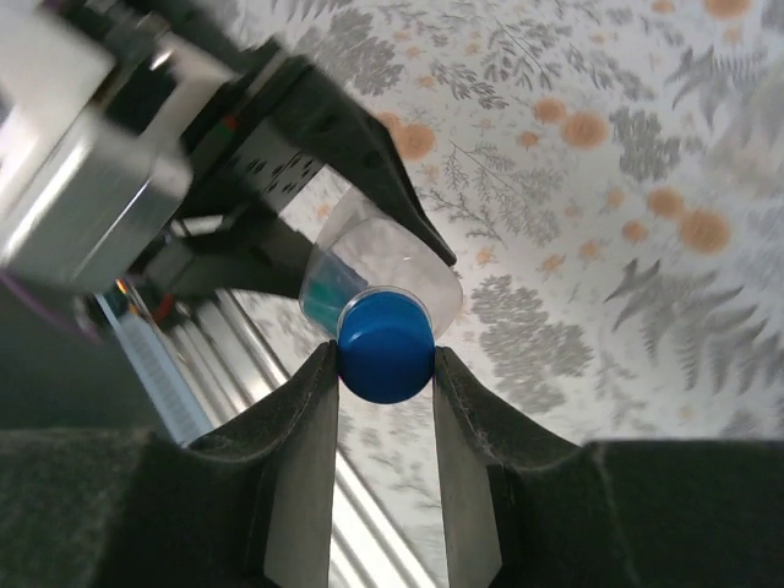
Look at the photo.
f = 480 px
**Question:** Where is the bottle located with respect to the camera? Answer as x, y, z in centimeters, with axes x forward, y left, z up.
**Answer:** (15.1, 0.4, 0.0)

